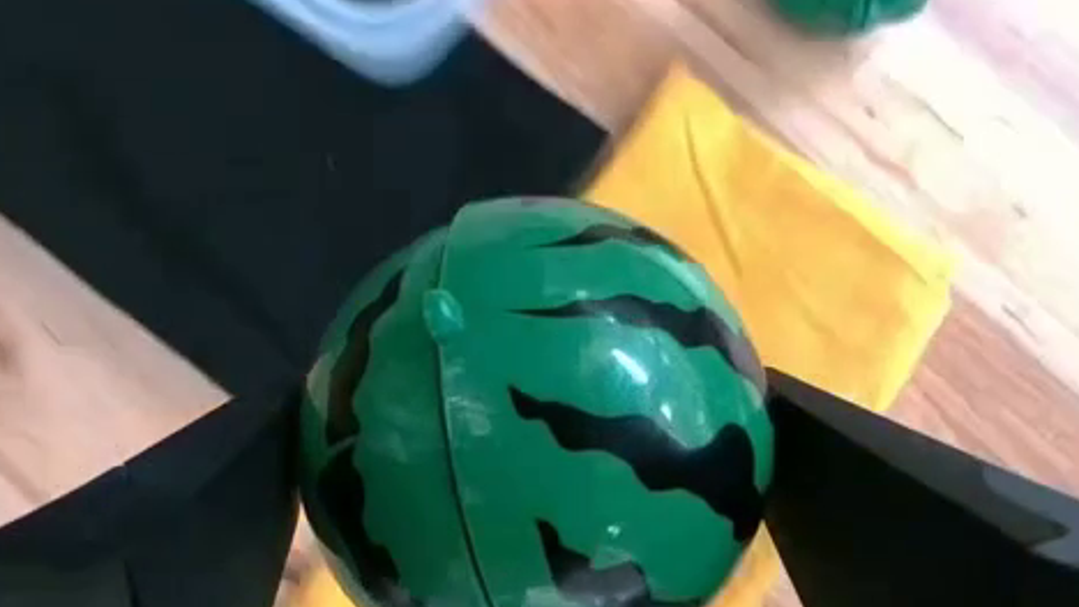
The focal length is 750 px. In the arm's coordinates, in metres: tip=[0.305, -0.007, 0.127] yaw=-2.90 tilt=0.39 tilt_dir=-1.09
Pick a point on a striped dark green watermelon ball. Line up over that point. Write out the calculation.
Striped dark green watermelon ball: pixel (531, 462)
Going straight down, the gripper lands at: (534, 400)
Offset right in the image ≈ 0.000 m
Offset up in the image ≈ -0.001 m
Image right, in the arm's axes = (cos(yaw), sin(yaw)) = (cos(-2.90), sin(-2.90)) = (-0.971, -0.239)
Image up, in the arm's axes = (-sin(yaw), cos(yaw)) = (0.239, -0.971)
Move = offset right × image right + offset up × image up = 0.000 × (-0.971, -0.239) + (-0.001) × (0.239, -0.971) = (0.000, 0.001) m
Target = tip + move = (0.305, -0.007) + (0.000, 0.001) = (0.305, -0.006) m
Distance to move = √(0.000² + 0.001²) = 0.001 m
Lined up to begin with (within 0.02 m)? 0.001 < 0.02, so yes
